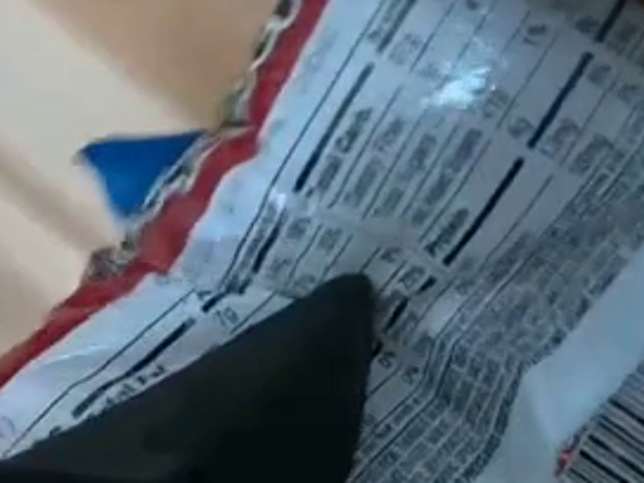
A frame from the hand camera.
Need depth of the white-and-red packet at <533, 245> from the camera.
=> It's 10.3 cm away.
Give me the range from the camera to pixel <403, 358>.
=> Estimated at 10.4 cm.
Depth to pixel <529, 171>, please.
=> That's 10.3 cm.
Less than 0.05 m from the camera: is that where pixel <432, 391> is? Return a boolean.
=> False
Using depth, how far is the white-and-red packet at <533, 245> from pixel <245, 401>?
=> Straight line: 4.9 cm.
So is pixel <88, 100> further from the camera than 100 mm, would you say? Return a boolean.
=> True
